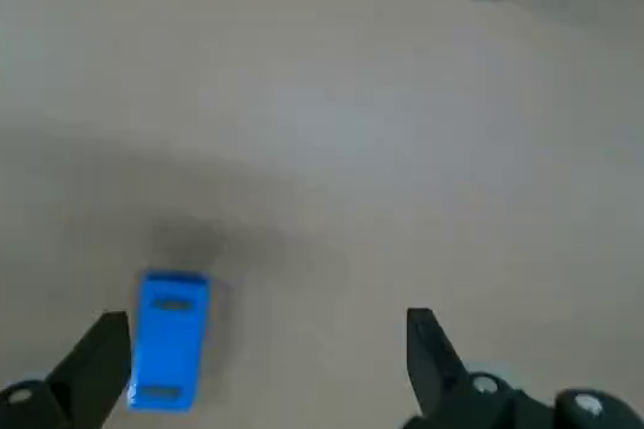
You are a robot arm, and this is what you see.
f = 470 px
Question: Alignment to the eraser located at x=171, y=339, two components please: lateral and vertical. A rough figure will do. Tell me briefly.
Answer: About 96mm to the left and 128mm down.

Question: Distance of the eraser located at x=171, y=339 from the lens? A rough figure will do. Tell me briefly.
Answer: Depth: 384mm.

